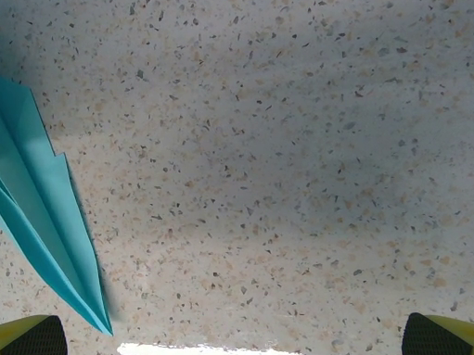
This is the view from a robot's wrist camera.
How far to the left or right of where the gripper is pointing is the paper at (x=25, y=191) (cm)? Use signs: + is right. -10.7
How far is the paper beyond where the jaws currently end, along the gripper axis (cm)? 9.9
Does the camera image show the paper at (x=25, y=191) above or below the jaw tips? above
